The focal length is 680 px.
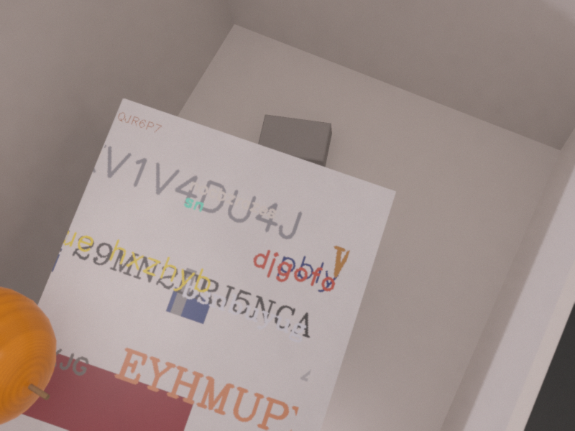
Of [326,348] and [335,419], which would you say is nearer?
[326,348]

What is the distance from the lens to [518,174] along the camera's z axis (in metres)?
0.452

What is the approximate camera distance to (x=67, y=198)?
0.407m

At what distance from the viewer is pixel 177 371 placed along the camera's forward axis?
33.2 centimetres

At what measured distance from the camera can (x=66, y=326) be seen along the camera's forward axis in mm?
333

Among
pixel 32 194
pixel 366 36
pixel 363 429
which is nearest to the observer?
pixel 32 194

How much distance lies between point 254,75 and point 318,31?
60mm

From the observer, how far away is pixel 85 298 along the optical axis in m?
0.336

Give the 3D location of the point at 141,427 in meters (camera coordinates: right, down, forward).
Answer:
(-0.069, 0.101, 0.326)

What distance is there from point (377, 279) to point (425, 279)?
3.0 centimetres

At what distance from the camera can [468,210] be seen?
1.468ft

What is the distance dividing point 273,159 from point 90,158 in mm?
126

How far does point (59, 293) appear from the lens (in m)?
0.336

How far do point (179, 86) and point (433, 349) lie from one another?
24.5 cm

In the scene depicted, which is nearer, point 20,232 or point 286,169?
point 286,169

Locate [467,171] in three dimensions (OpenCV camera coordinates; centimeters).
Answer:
(12.0, -3.0, 45.7)

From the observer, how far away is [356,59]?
0.477 meters
